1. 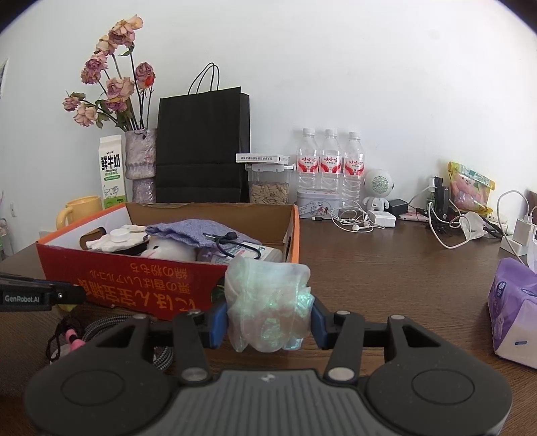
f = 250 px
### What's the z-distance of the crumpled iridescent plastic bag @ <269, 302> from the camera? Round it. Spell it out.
twelve centimetres

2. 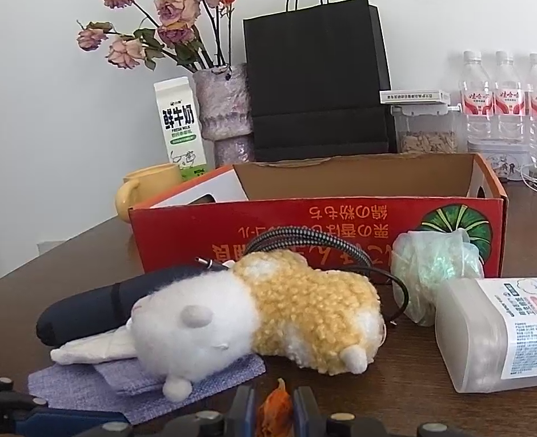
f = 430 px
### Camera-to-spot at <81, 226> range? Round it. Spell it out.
one hundred twenty-four centimetres

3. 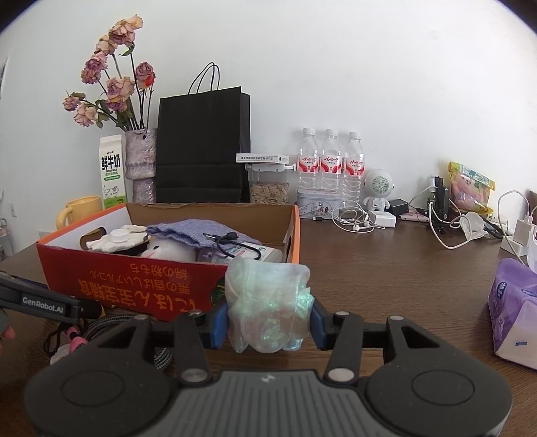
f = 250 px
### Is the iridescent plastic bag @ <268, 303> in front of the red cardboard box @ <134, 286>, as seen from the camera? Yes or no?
yes

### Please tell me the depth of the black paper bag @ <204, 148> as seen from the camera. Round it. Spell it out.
fifty-nine centimetres

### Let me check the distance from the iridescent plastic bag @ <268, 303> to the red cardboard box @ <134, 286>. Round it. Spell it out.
fifteen centimetres

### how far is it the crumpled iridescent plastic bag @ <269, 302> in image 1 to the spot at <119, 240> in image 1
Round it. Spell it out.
twenty-six centimetres

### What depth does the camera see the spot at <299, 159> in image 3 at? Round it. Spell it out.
sixty-three centimetres

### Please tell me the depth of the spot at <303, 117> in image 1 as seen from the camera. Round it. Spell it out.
sixty-two centimetres

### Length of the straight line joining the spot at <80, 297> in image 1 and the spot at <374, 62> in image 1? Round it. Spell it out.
eighty-one centimetres

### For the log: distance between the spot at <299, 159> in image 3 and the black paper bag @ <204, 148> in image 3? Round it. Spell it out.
twenty-four centimetres

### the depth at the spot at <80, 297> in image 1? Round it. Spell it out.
sixteen centimetres

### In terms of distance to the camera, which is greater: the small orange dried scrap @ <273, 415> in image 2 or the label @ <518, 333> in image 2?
the label

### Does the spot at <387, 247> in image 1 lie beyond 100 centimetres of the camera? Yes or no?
no

